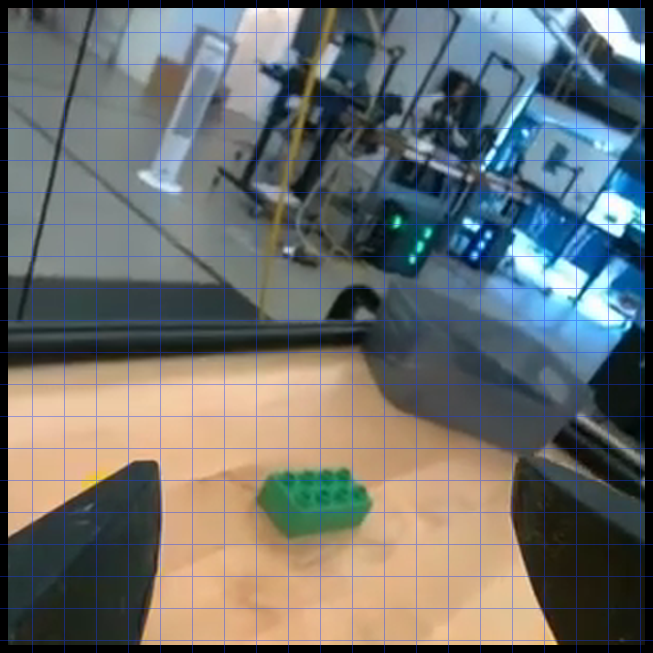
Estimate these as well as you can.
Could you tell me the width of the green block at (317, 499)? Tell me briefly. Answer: It's about 3.5 cm across.
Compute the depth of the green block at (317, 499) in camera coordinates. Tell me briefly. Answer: The green block at (317, 499) sits about 38.1 cm away.
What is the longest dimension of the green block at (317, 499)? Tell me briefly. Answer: 6.9 cm end to end.
